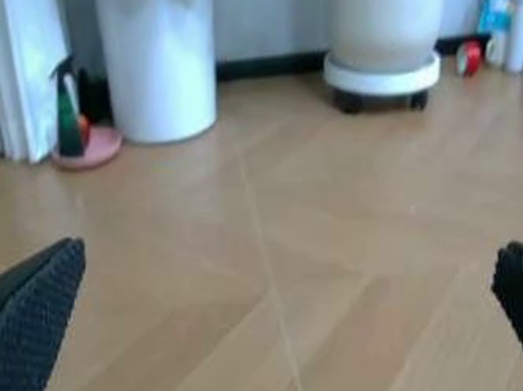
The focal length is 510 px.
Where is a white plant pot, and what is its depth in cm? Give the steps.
Pixel: (154, 10)
Edges: (103, 54), (213, 47)
Size in the image = sqrt((213 - 103)**2 + (54 - 47)**2) = 110 px
Real size ~ 34.4 cm
Depth = focal length * real size / size in the image = 510 * 34.4 / 110 = 159.5 cm
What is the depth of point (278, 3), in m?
2.084
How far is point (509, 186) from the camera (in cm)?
131.8
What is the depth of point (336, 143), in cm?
158.3
